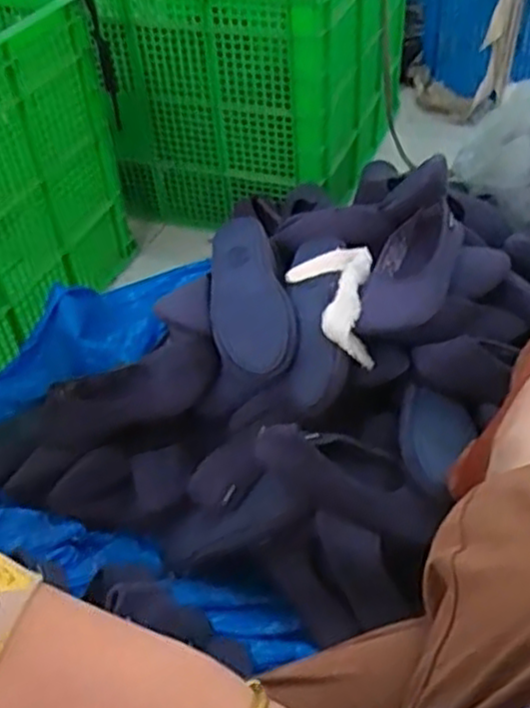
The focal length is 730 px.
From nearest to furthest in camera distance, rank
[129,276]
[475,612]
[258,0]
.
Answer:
[475,612] < [258,0] < [129,276]

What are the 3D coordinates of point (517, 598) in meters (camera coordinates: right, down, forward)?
(0.121, 0.116, 0.359)

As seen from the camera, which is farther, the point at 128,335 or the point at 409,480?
the point at 128,335

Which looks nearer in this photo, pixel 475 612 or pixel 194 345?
pixel 475 612

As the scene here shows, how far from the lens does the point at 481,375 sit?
912 millimetres

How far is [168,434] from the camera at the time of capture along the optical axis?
38.66 inches

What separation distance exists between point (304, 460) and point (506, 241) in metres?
0.544

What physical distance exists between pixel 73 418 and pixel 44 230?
0.373 meters

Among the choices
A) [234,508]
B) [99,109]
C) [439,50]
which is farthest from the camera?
[439,50]

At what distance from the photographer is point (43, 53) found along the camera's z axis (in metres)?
1.077

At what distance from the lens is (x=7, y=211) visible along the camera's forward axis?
113.1 centimetres

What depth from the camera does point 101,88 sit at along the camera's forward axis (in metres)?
1.300

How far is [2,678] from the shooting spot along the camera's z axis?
0.212m

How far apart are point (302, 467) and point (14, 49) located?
28.49 inches

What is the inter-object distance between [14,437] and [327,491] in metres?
0.468

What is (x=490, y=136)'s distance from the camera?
4.861 ft

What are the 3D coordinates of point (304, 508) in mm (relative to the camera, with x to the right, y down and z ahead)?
(47, 182, 874)

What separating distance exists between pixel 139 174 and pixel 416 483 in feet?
3.320

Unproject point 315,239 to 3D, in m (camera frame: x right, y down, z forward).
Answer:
(0.070, -0.159, 0.998)

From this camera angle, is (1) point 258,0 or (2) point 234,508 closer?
(2) point 234,508

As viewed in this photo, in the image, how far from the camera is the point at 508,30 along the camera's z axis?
162.4 cm

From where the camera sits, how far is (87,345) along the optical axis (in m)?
1.175

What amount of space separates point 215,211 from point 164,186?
124mm
